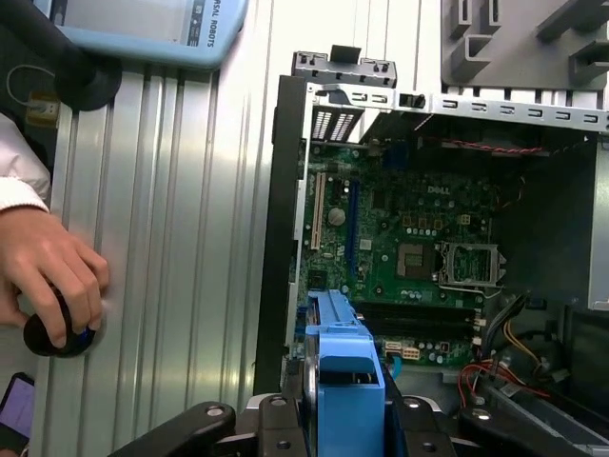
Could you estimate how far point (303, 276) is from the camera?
42.5cm

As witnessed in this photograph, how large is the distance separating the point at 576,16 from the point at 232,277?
1.596 ft

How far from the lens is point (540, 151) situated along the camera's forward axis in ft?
0.971

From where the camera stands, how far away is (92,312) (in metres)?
0.394

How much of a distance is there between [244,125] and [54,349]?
12.40 inches

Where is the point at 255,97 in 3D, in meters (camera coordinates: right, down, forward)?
(-0.058, -0.161, 0.446)

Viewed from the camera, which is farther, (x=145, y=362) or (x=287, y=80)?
(x=145, y=362)

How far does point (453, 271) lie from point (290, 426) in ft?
1.233

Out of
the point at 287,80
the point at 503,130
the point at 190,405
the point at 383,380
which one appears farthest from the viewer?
the point at 190,405

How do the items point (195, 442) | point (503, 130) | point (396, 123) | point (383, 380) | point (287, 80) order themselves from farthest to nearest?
point (396, 123), point (503, 130), point (287, 80), point (383, 380), point (195, 442)

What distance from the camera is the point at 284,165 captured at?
27.2 centimetres

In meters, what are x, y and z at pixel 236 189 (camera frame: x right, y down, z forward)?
(-0.080, -0.050, 0.442)

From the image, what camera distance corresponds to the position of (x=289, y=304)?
10.77 inches

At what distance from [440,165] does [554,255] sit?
13.1 cm

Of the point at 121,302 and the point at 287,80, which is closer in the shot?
the point at 287,80

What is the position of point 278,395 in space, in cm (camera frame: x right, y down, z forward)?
(-0.8, 5.1, 11.7)

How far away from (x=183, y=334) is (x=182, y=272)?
0.072m

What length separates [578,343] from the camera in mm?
427

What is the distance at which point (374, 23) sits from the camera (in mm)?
455

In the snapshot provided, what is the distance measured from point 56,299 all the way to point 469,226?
44.8 centimetres

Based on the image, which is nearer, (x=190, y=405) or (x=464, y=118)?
(x=464, y=118)

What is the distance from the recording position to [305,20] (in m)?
0.451

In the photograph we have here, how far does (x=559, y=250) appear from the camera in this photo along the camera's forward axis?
1.087 ft
